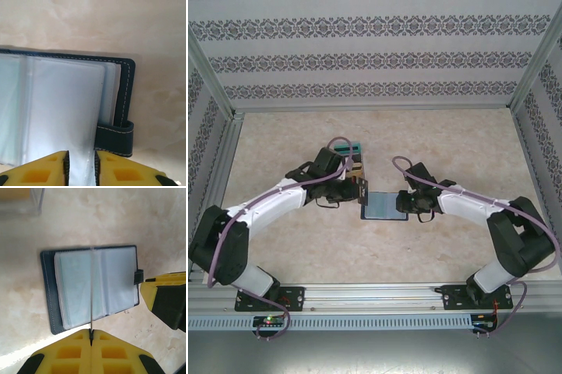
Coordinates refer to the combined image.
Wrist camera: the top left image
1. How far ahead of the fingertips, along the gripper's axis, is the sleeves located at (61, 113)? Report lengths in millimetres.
About 31 millimetres along the axis.
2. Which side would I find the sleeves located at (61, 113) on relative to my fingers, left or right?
I'd say left.
